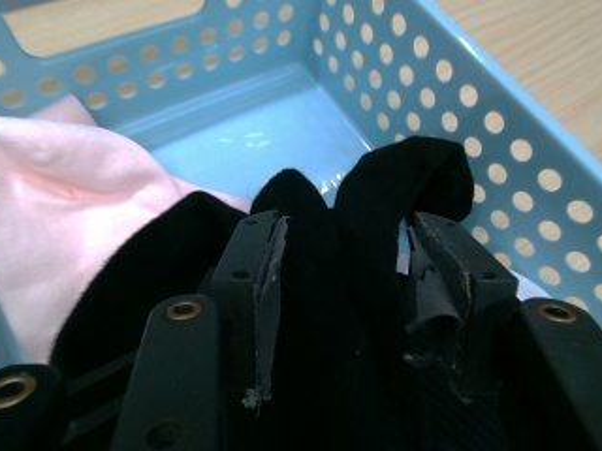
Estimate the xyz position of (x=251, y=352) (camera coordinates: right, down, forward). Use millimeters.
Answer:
(-9, 23, 73)

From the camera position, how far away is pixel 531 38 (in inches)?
11.83

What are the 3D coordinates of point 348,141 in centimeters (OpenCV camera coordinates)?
(2.7, -4.7, 22.7)

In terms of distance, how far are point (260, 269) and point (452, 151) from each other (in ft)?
0.34

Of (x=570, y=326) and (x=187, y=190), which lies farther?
(x=187, y=190)

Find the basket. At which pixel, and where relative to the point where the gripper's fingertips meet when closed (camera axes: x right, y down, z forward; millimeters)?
[516,160], offset (70, -32, 42)

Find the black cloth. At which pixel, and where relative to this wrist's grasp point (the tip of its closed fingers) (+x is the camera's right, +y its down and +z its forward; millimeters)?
(397, 185), offset (18, -20, 20)

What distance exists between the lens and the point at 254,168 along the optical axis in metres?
0.21

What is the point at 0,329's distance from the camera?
0.16 m

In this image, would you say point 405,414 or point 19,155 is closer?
point 405,414

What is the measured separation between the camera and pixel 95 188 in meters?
0.18

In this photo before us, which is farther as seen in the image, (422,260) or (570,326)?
(422,260)

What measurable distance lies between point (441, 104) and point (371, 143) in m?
0.06

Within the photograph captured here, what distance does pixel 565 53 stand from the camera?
0.30 meters

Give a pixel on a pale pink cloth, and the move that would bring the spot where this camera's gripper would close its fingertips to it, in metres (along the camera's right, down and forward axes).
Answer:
[55, 205], offset (-0.117, -0.015, 0.061)

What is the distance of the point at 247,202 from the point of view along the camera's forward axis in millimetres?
199

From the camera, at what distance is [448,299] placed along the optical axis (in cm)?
8.1

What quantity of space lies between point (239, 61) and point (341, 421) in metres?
0.19

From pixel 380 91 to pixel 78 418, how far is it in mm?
184

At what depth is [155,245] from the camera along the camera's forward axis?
101 millimetres
